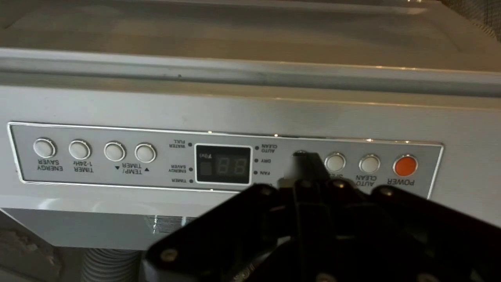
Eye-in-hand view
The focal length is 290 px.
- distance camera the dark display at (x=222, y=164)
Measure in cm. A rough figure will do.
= 21
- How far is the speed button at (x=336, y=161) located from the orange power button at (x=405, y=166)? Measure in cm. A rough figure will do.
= 5
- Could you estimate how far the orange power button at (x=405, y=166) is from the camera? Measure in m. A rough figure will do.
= 0.21
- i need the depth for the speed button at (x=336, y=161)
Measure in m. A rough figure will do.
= 0.21
